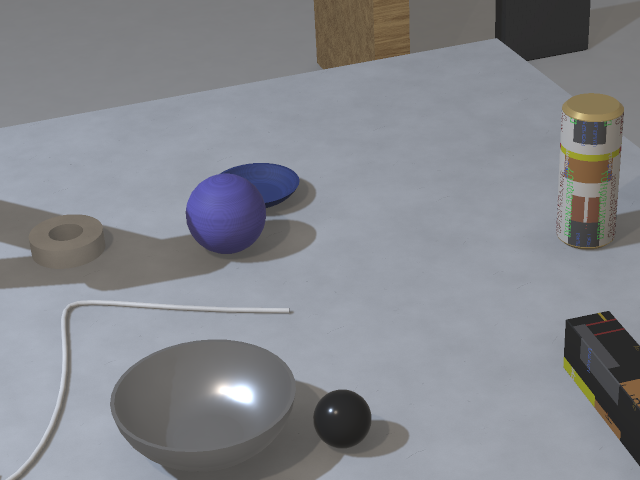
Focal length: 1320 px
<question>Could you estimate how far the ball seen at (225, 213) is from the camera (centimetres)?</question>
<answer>around 117.2cm</answer>
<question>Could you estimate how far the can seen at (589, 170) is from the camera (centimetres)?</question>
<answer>around 114.9cm</answer>
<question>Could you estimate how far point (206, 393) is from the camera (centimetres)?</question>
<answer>around 101.8cm</answer>
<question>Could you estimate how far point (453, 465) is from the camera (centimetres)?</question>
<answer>around 94.6cm</answer>
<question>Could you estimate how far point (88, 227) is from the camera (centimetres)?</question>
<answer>around 123.6cm</answer>
